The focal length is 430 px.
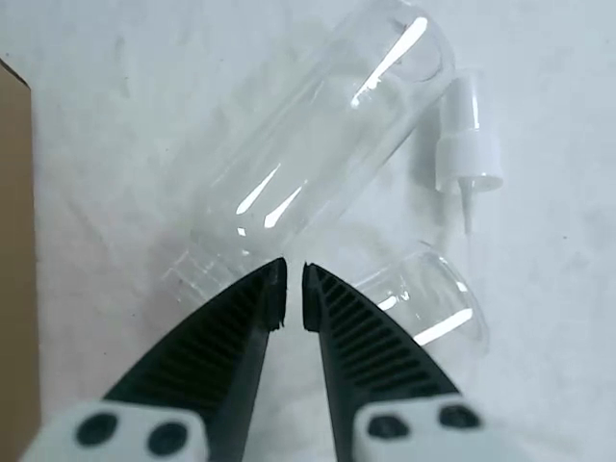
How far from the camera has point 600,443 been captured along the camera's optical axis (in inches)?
6.14

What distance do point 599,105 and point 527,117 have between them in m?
0.03

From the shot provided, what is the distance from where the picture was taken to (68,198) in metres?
0.16

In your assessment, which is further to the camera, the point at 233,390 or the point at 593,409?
the point at 593,409

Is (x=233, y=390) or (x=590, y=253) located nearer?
(x=233, y=390)

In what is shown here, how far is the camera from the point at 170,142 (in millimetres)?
168

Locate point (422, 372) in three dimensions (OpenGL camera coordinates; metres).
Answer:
(0.022, -0.030, -0.091)

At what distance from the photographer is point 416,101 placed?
0.18 meters

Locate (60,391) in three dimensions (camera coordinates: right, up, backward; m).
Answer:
(-0.088, -0.054, -0.148)

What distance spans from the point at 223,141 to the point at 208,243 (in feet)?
0.13

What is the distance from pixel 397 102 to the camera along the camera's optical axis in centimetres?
17.7

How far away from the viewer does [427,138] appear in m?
0.17

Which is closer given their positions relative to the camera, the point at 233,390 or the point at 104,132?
the point at 233,390

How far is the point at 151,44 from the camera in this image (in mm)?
175

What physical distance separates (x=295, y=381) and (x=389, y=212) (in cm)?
7.2

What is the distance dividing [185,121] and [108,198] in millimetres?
41

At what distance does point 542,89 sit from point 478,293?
0.09 metres

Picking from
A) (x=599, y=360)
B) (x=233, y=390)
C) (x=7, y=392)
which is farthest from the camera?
(x=599, y=360)

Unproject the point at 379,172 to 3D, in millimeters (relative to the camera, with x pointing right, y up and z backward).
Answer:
(24, 23, -171)

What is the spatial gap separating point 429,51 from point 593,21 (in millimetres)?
77

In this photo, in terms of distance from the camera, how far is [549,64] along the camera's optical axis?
0.605 ft

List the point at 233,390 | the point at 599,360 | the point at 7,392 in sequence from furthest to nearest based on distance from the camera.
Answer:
the point at 599,360, the point at 7,392, the point at 233,390

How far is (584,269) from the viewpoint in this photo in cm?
16.8
